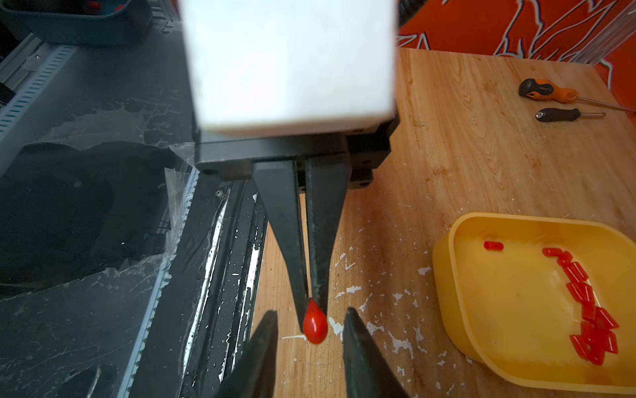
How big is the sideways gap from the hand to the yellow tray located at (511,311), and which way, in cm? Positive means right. 26.7
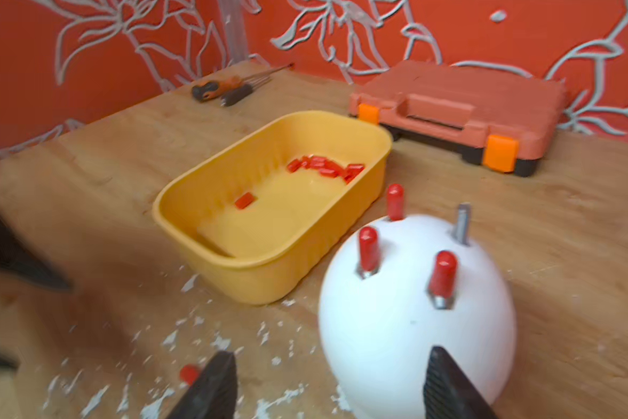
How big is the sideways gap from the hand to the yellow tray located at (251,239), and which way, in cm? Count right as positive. -8.8
